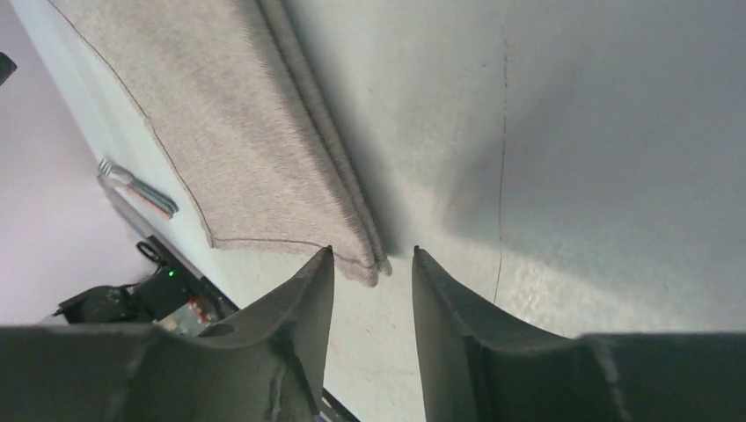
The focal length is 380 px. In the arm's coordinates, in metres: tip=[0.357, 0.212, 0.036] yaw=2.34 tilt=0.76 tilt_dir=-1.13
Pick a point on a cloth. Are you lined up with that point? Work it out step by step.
Cloth: at (203, 57)
Where the gripper would land if lowered straight down: (413, 221)
Gap right in the picture: about -0.132 m
Gap up in the picture: about 0.046 m
Picture right, in the arm's axes = (cos(yaw), sin(yaw)) = (cos(2.34), sin(2.34)) = (-0.696, 0.718)
Picture up, in the arm's axes = (-sin(yaw), cos(yaw)) = (-0.718, -0.696)
Move = gap right * picture right + gap up * picture up = -0.132 * (-0.696, 0.718) + 0.046 * (-0.718, -0.696) = (0.059, -0.127) m
Goal = tip + move = (0.357, 0.212) + (0.059, -0.127) = (0.416, 0.085) m
Distance to move = sqrt(0.059^2 + (-0.127)^2) = 0.140 m
Lined up (within 0.02 m)? 0.140 >= 0.02, so no
